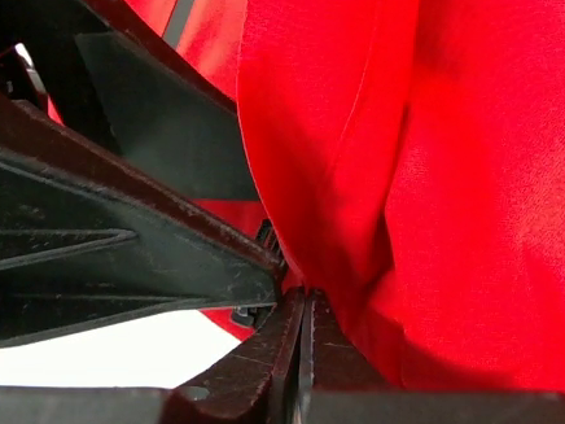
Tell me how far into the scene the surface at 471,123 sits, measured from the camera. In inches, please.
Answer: Close to 4.8in.
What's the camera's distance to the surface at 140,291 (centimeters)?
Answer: 13.3cm or so.
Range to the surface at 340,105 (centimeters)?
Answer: I'd say 12.8cm.
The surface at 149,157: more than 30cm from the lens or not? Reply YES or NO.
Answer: NO
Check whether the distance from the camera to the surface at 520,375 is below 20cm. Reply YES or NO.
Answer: YES
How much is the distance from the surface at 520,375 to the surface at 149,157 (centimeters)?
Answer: Roughly 12.1cm in a straight line.
